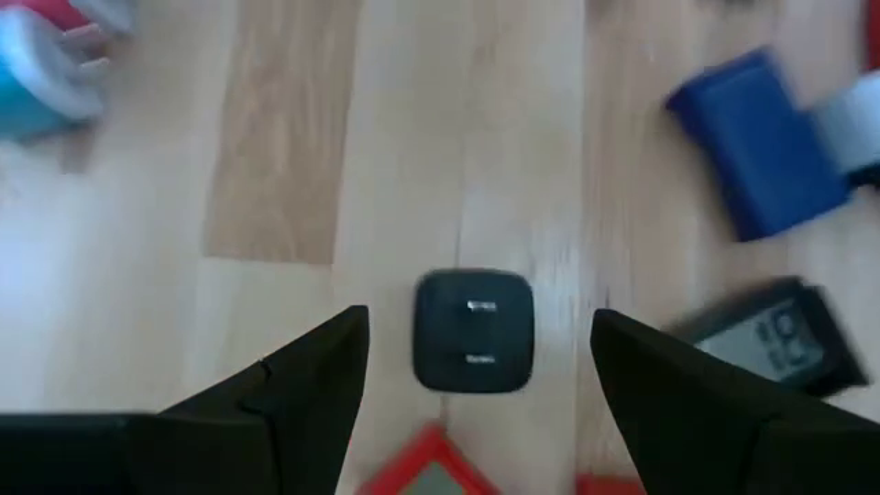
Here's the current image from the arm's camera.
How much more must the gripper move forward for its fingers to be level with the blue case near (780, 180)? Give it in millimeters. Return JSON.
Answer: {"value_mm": 54}
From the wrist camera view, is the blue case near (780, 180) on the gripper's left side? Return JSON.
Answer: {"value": false}
